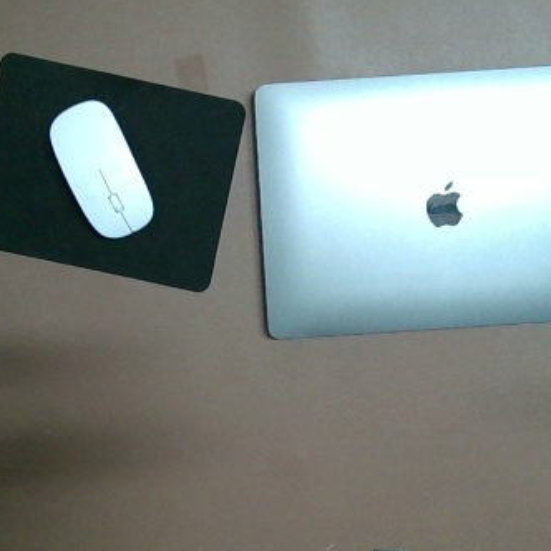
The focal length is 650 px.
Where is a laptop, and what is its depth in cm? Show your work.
Pixel: (432, 199)
Edges: (438, 74), (454, 328)
Span in the image = √((454 - 438)² + (328 - 74)²) = 255 px
Real span ≈ 21.1 cm
Distance = focal length · real span / span in the image = 650 · 21.1 / 255 = 53.8 cm
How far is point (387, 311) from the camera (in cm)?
55.3
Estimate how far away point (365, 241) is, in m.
0.54
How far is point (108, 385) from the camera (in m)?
0.57
